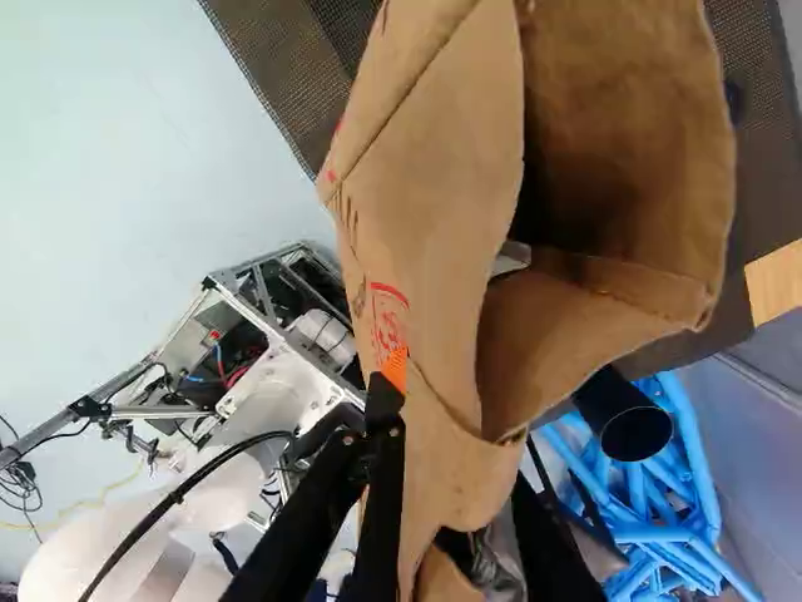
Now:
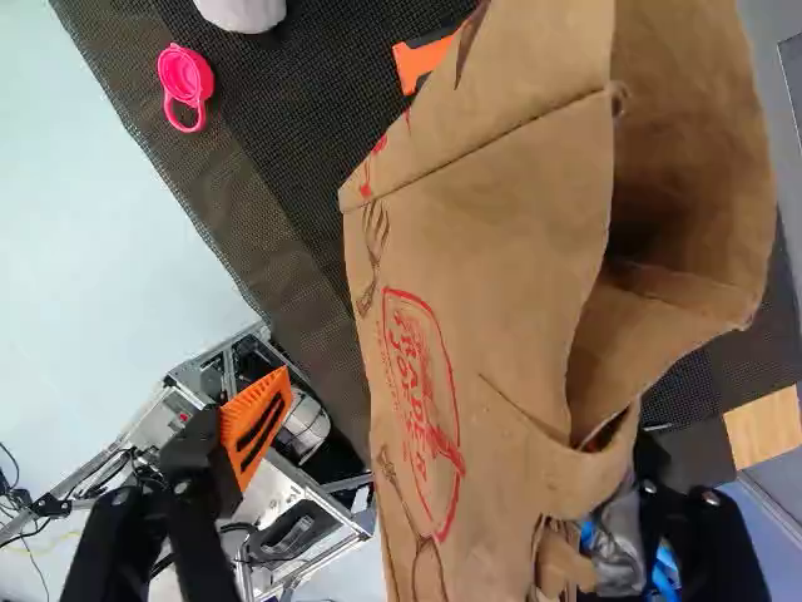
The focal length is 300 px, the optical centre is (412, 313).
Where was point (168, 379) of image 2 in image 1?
[207, 280]
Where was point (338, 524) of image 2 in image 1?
hidden
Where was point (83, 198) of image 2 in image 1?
[83, 138]
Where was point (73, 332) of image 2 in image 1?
[75, 285]
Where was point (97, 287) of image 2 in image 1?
[100, 235]
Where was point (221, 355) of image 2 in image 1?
[251, 271]
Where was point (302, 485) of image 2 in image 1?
[342, 387]
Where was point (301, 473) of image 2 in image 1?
[340, 378]
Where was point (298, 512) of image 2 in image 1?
[336, 419]
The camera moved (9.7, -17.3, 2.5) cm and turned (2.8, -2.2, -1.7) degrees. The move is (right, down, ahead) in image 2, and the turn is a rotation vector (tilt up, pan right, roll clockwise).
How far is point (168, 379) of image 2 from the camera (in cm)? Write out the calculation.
Match in image 1: (207, 280)
Lens distortion: small
Corrected for the turn = (207, 280) rotated by (-2.8, 2.2, 1.7) degrees = (225, 290)
Disparity in y = 290 - 379 = -89 px
Pixels from centre = 290 - 313 = -23 px
Depth = (focal length × move down - pixels from centre × move ahead) / disparity = (300 × (-17.3) - (-23) × 2.5) / (-89) = (-5190 - (-57.5)) / (-89) = -5132.5 / (-89) = 57.7 cm
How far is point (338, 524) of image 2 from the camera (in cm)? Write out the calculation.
Match in image 1: hidden, so can't triangulate
Depth by eye ≈ 69.4 cm
